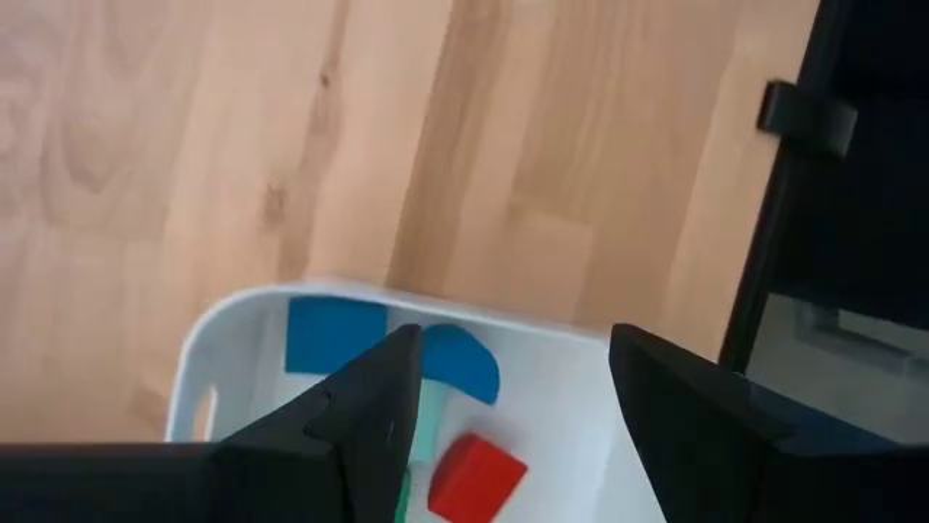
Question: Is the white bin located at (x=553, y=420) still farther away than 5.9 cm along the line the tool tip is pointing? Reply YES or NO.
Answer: YES

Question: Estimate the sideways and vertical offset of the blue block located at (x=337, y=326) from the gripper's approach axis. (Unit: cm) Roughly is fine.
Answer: left 6 cm, down 3 cm

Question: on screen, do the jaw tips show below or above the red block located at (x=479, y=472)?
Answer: above

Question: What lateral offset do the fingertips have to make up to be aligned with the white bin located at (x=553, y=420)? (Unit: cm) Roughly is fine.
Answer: right 3 cm

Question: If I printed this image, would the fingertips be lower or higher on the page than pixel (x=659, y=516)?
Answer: higher

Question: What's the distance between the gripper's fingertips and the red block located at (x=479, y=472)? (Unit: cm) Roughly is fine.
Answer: 12 cm

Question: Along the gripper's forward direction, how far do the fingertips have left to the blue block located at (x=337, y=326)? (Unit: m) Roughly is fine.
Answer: 0.08 m

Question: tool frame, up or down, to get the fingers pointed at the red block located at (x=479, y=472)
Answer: down

